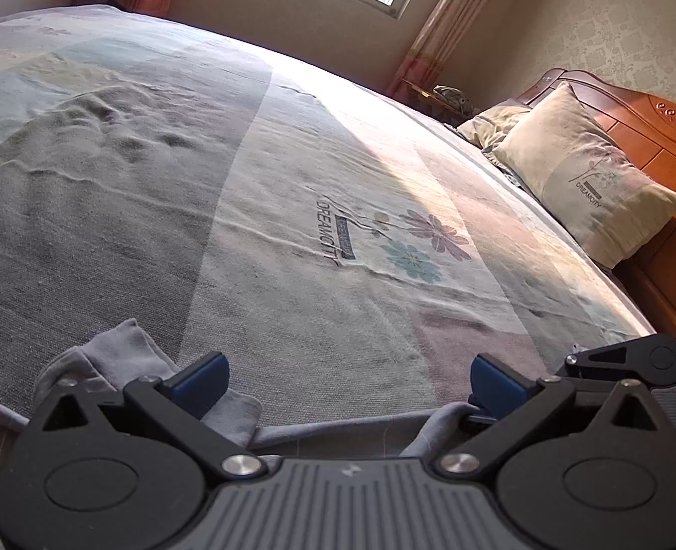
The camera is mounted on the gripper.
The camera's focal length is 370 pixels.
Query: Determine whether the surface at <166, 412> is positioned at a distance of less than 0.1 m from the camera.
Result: yes
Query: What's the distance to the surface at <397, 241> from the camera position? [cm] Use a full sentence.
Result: Looking through the camera, the surface at <397, 241> is about 41.2 cm away.
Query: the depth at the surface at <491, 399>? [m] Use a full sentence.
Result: The z-distance from the camera to the surface at <491, 399> is 0.118 m.
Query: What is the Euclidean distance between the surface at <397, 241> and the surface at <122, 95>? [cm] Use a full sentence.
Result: The distance of the surface at <397, 241> from the surface at <122, 95> is about 40.4 cm.
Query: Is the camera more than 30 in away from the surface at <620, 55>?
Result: yes
